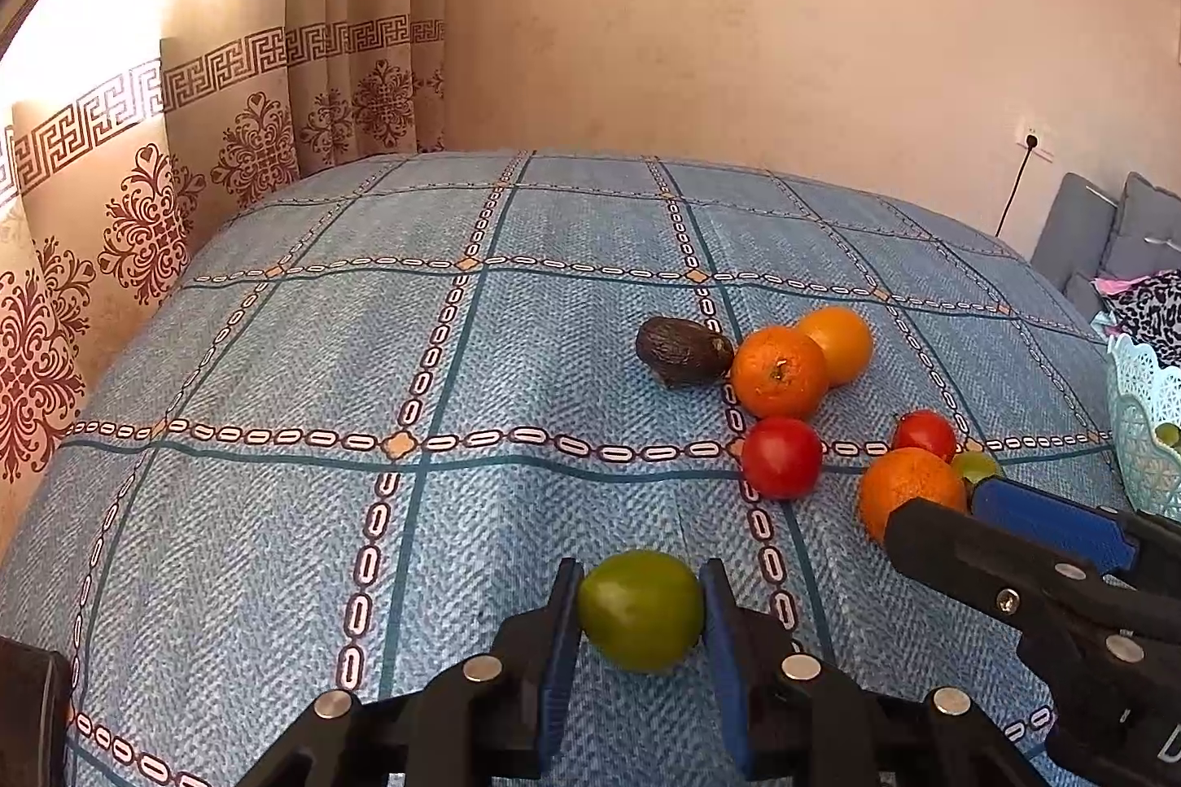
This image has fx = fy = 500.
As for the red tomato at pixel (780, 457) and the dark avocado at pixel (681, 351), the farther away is the dark avocado.
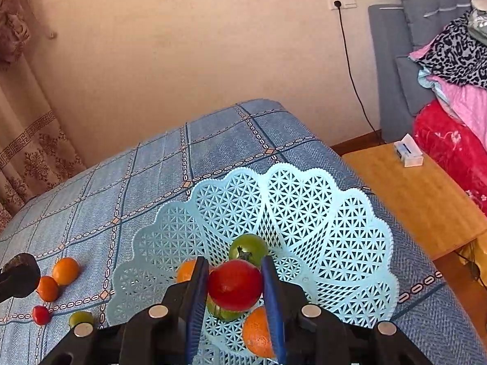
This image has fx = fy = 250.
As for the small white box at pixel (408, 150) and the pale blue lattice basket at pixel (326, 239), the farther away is the small white box.
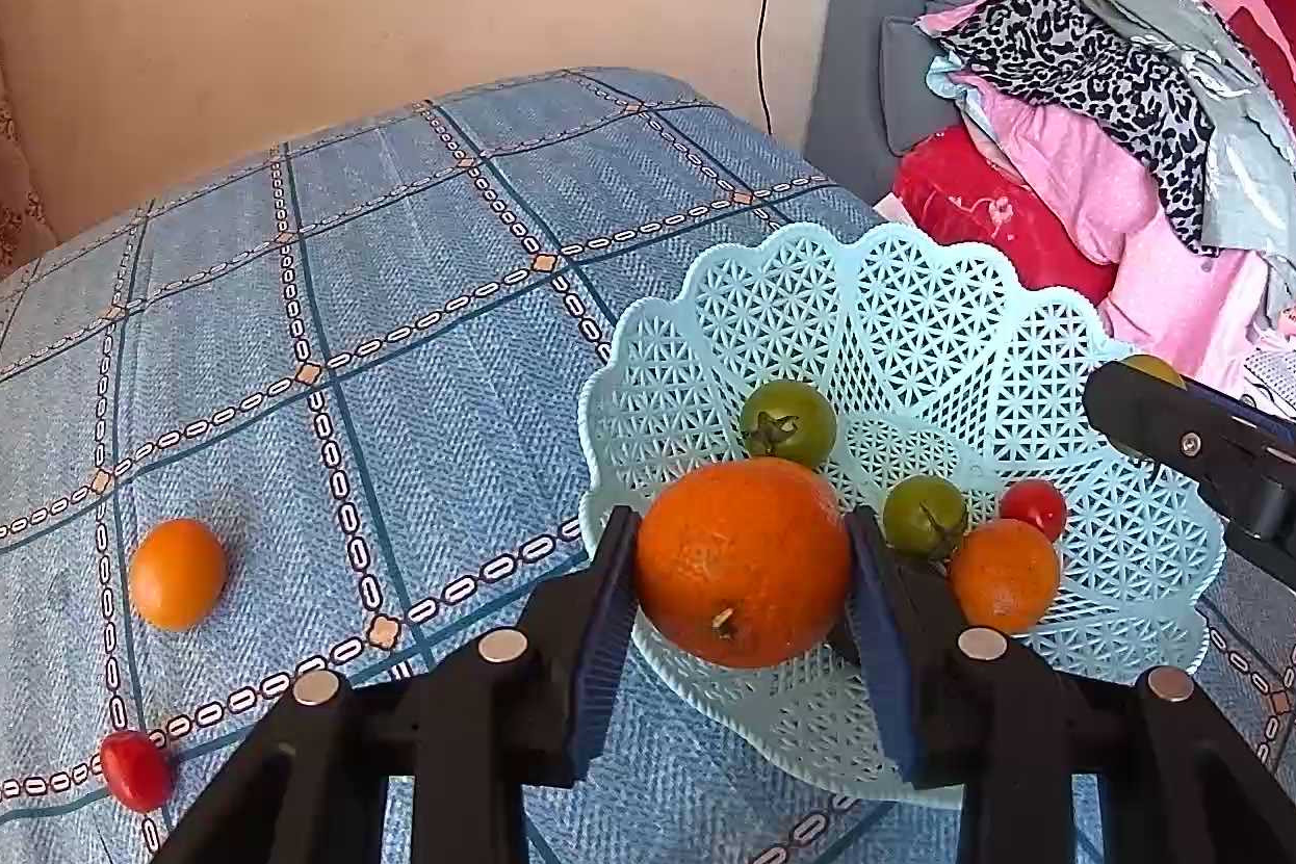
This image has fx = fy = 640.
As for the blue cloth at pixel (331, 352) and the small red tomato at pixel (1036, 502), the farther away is the blue cloth.
